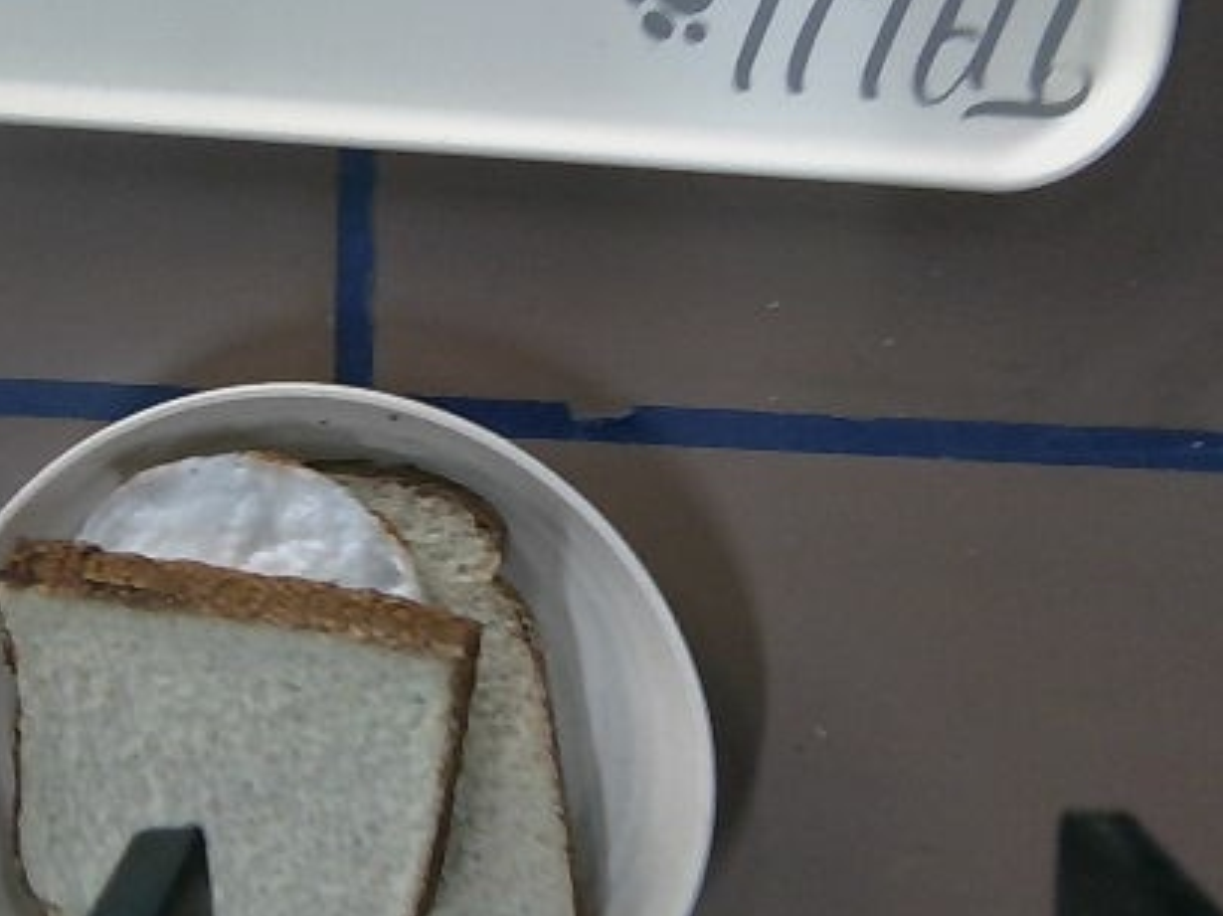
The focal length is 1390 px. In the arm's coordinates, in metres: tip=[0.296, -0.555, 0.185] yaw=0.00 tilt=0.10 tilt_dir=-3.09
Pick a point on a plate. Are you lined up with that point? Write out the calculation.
Plate: pixel (630, 714)
Going straight down, the gripper lands at: (649, 491)
Offset right in the picture: about -0.005 m
Offset up in the picture: about -0.052 m
Picture right, in the arm's axes = (cos(yaw), sin(yaw)) = (cos(0.00), sin(0.00)) = (1.000, 0.000)
Picture up, in the arm's axes = (-sin(yaw), cos(yaw)) = (0.000, 1.000)
Move = offset right * picture right + offset up * picture up = -0.005 * (1.000, 0.000) + (-0.052) * (0.000, 1.000) = (-0.005, -0.052) m
New position = tip + move = (0.296, -0.555) + (-0.005, -0.052) = (0.291, -0.607) m
Length of the move = sqrt((-0.005)^2 + (-0.052)^2) = 0.052 m
Lined up (within 0.02 m)? 0.052 >= 0.02, so no
